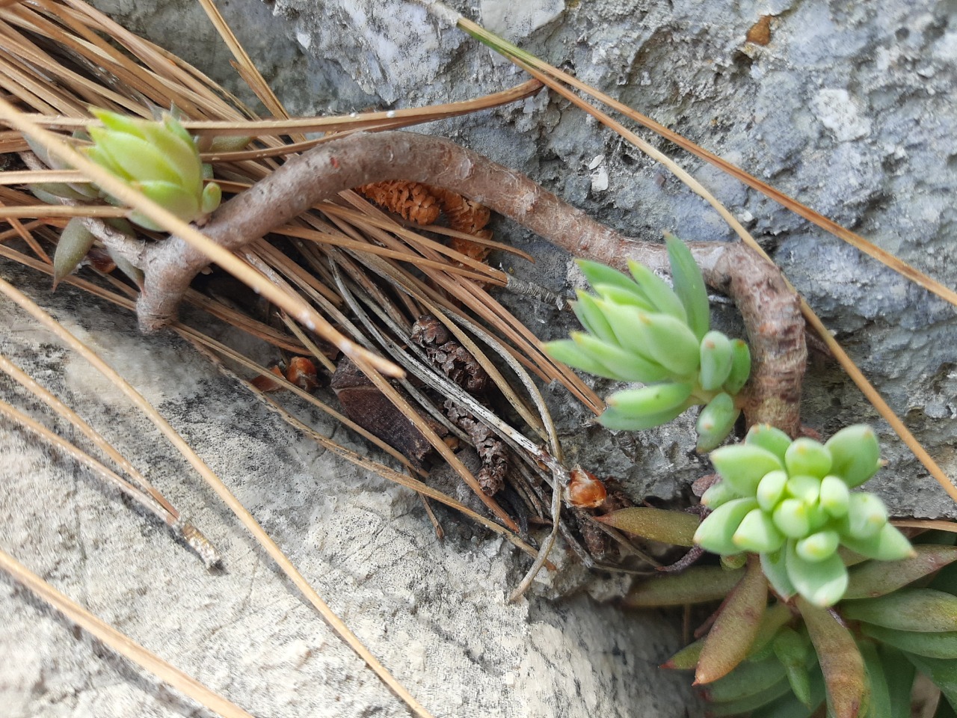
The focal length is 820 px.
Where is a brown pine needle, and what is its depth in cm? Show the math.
Location: (321, 122)
Endpoints: (34, 122), (540, 87)
Apparent size = √((540 − 34)² + (122 − 87)²) = 507 px
Real size ≈ 7.0 cm
Depth = focal length × real size ÷ apparent size = 820 × 7.0 ÷ 507 = 11.3 cm
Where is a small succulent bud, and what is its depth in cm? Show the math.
Location: (800, 508)
Endpoints: (714, 485), (908, 541)
Apparent size = √((908 − 714)² + (541 − 485)²) = 202 px
Real size ≈ 2.2 cm
Depth = focal length × real size ÷ apparent size = 820 × 2.2 ÷ 202 = 8.9 cm
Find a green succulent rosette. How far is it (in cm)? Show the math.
Location: (656, 347)
Endpoints: (578, 262), (731, 427)
Apparent size = √((731 − 578)² + (427 − 262)²) = 225 px
Real size ≈ 2.6 cm
Depth = focal length × real size ÷ apparent size = 820 × 2.6 ÷ 225 = 9.5 cm
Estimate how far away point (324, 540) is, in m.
0.12
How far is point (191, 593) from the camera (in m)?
0.10
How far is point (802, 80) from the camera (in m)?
0.10
